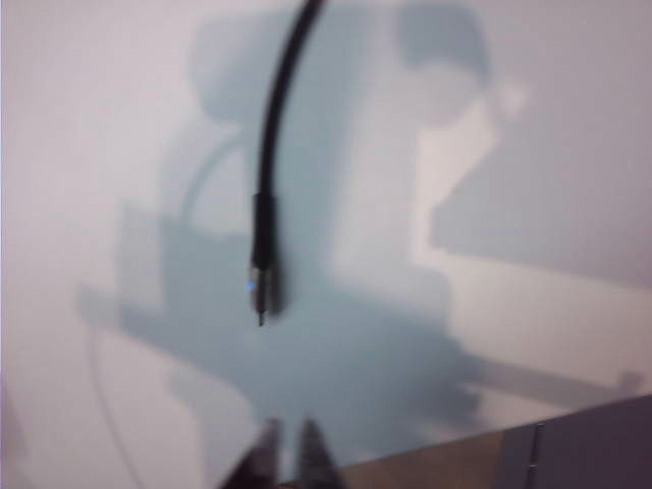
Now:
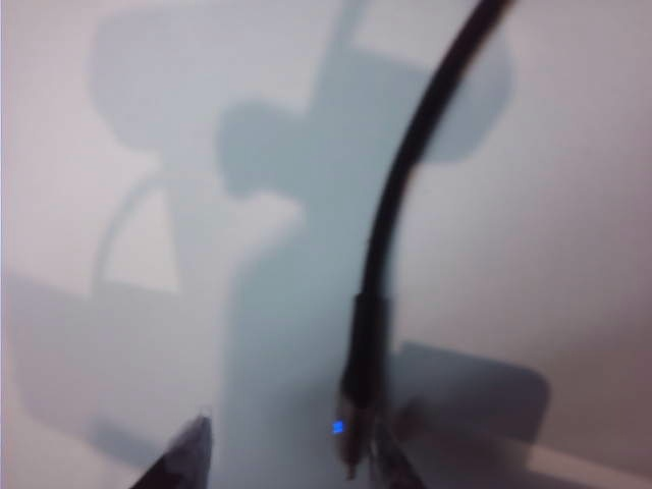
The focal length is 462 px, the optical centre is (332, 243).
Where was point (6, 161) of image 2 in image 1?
[41, 101]
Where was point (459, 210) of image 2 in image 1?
[317, 128]
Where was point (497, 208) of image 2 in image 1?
[337, 125]
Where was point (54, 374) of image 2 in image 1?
[72, 265]
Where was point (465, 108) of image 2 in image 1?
[313, 61]
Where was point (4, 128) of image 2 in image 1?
[40, 77]
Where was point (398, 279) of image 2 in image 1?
[288, 177]
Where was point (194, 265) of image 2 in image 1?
[164, 173]
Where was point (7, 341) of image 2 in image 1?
[39, 241]
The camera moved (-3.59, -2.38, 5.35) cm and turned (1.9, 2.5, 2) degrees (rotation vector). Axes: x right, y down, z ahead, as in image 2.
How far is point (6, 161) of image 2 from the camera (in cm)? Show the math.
In image 1: (41, 101)
Lens distortion: small
Corrected for the turn = (41, 101) rotated by (-1.9, -2.5, -2) degrees = (10, 124)
Disparity in y = 124 - 161 = -37 px
Pixels from centre = 124 - 243 = -119 px
Depth = (focal length * move down - pixels from centre * move ahead) / disparity = (462 * (-2.38) - (-119) * 5.35) / (-37) = (-1099.56 - (-636.65)) / (-37) = -462.91 / (-37) = 12.5 cm
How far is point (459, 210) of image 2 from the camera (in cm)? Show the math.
In image 1: (317, 128)
Lens distortion: small
Corrected for the turn = (317, 128) rotated by (-1.9, -2.5, -2) degrees = (293, 145)
Disparity in x = 293 - 459 = -166 px
Pixels from centre = 293 - 332 = -39 px
Depth = (focal length * move right - pixels from centre * move ahead) / disparity = (462 * (-3.59) - (-39) * 5.35) / (-166) = (-1658.58 - (-208.65)) / (-166) = -1449.93 / (-166) = 8.7 cm
